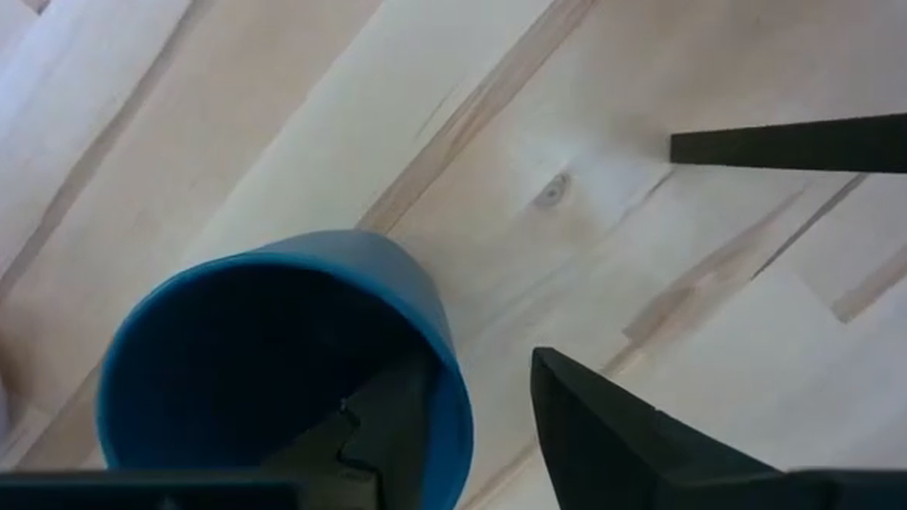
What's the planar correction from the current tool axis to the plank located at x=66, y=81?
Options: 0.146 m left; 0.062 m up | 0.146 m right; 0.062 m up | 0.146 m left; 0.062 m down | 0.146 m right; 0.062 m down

0.146 m left; 0.062 m up

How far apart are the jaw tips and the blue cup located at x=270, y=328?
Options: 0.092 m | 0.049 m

0.092 m

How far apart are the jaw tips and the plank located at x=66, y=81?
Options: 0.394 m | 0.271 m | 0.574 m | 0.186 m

0.186 m

